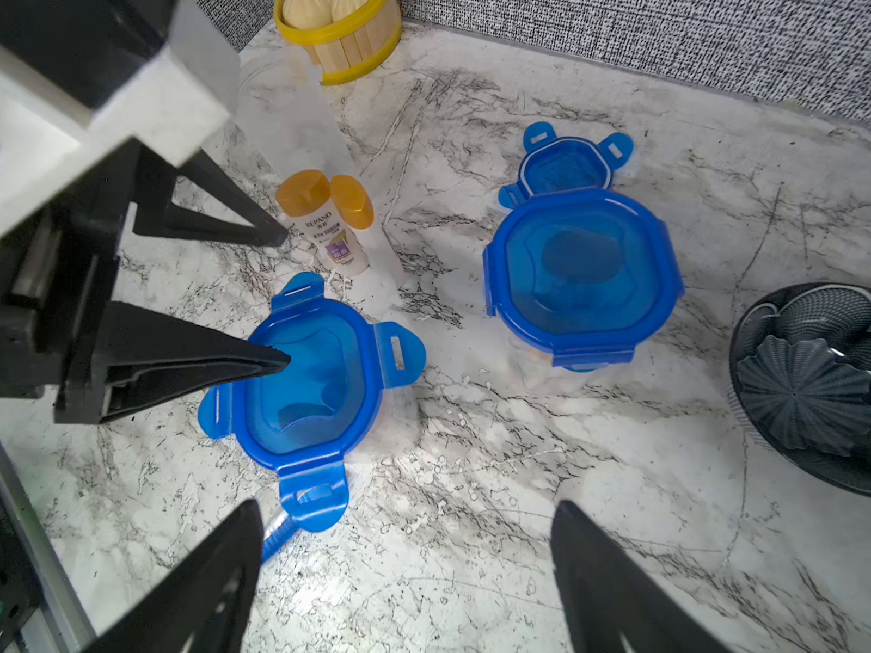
The white bottle at (303, 196) closer than 41 centimetres to the fingertips? Answer yes or no.
Yes.
Give the end-effector-frame move to the blue four-tab lid at (582, 279), all three parts. Round it. Spell it out.
Eight centimetres to the right / two centimetres up / eleven centimetres forward.
